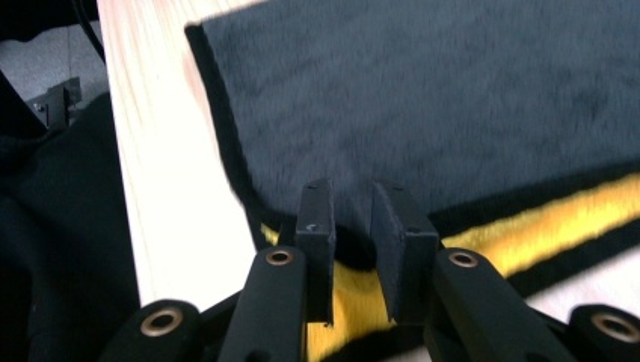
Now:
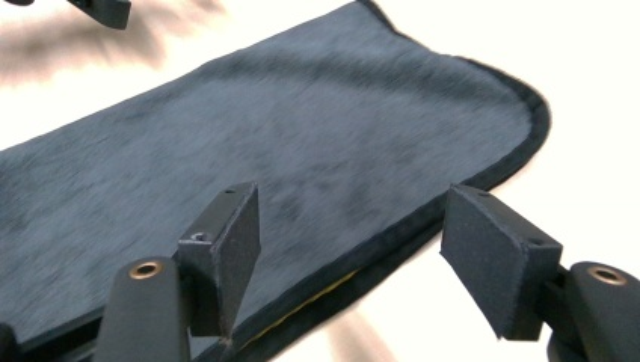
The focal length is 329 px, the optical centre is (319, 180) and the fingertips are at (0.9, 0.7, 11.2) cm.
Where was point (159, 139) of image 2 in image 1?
[388, 17]
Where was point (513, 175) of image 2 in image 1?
out of view
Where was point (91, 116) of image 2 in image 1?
out of view
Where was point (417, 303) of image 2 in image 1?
out of view
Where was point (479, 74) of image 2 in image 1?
out of view
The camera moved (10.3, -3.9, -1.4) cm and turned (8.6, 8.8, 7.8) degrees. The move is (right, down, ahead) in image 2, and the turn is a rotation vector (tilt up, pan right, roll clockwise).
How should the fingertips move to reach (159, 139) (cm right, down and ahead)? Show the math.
Same point in image 1: (388, 17)
Lens distortion: small
With the camera's turn undone = (388, 17) rotated by (-8.6, -8.8, -7.8) degrees = (316, 73)
Parallax in x = 316 - 159 = 157 px
Pixels from centre = 316 - 319 = -3 px
Depth = (focal length * move right - pixels from centre * move ahead) / parallax = (329 * 10.3 - (-3) * (-1.4)) / 157 = (3388.7 - 4.2) / 157 = 3384.5 / 157 = 21.6 cm
Right of the camera = (x - centre x) * depth / focal length = (159 - 319) * 21.6 / 329 = -10.5 cm
Down from the camera = (y - centre y) * depth / focal length = (139 - 180) * 21.6 / 329 = -2.7 cm
Offset = (right, down, depth) - fingertips = (-10.5, -2.7, 21.6) - (0.9, 0.7, 11.2) = (-11.4, -3.4, 10.4) cm
Would closing now pinch that exact spot? no
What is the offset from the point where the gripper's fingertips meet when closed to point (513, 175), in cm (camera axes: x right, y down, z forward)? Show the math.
Same point in image 1: out of view, so can't triangulate
Depth by eye: about 18.0 cm
Right of the camera = (x - centre x) * depth / focal length = (513 - 319) * 18.0 / 329 = 10.6 cm
Down from the camera = (y - centre y) * depth / focal length = (175 - 180) * 18.0 / 329 = -0.3 cm
Offset = (right, down, depth) - fingertips = (10.6, -0.3, 18.0) - (0.9, 0.7, 11.2) = (9.7, -1.0, 6.8) cm
Would closing now pinch that exact spot? no
